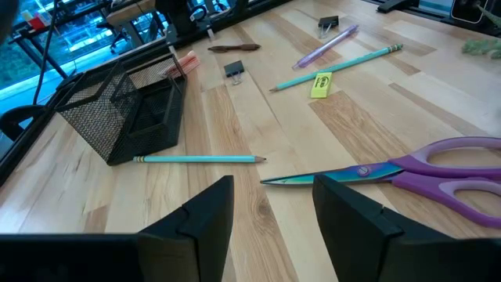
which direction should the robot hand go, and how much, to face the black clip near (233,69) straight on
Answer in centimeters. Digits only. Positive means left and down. [4.4, -2.6]
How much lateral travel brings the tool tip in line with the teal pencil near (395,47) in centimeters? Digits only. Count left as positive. -18.4
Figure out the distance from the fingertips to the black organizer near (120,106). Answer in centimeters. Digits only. 32.4
